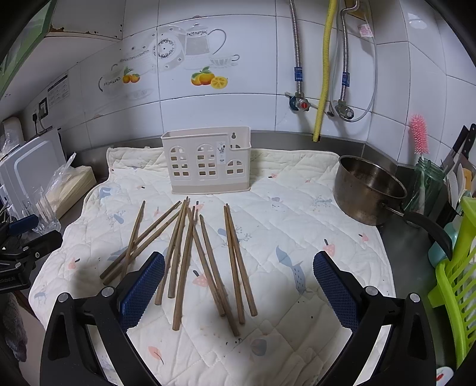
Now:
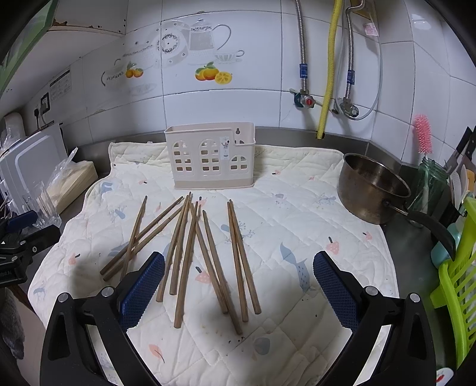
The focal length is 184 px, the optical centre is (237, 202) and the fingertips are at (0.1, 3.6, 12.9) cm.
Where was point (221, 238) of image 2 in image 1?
[218, 242]
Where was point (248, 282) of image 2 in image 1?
[244, 285]
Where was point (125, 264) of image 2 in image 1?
[124, 268]
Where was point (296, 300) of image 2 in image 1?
[292, 303]
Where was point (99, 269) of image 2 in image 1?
[99, 273]
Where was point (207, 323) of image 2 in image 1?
[205, 325]
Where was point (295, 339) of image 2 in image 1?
[291, 341]
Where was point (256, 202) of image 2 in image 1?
[253, 205]
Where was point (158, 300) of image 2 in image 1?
[157, 303]
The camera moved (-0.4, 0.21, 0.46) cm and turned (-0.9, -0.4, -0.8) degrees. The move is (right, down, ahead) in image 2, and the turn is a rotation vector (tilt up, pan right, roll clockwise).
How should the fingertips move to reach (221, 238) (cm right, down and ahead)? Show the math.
In image 1: (218, 242)
Lens distortion: small
Corrected for the turn = (218, 242) rotated by (0.9, 0.4, 0.8) degrees = (219, 239)
Shift in x = 219 - 221 = -2 px, too small to triangulate
Estimated depth ≈ 30.1 cm
Right of the camera ≈ -2.6 cm
Down from the camera ≈ 6.1 cm
Offset = (right, down, depth) - fingertips = (-2.6, 6.1, 30.1) - (0.1, 3.6, 12.9) = (-2.7, 2.5, 17.2) cm
Between the fingers? no
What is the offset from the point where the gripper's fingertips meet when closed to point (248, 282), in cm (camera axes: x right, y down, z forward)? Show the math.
In image 1: (244, 285)
Lens distortion: small
Corrected for the turn = (244, 285) rotated by (0.9, 0.4, 0.8) degrees = (244, 282)
Shift in x = 244 - 248 = -4 px, too small to triangulate
Estimated depth ≈ 23.1 cm
Right of the camera ≈ 1.5 cm
Down from the camera ≈ 10.9 cm
Offset = (right, down, depth) - fingertips = (1.5, 10.9, 23.1) - (0.1, 3.6, 12.9) = (1.4, 7.3, 10.2) cm
Between the fingers? no
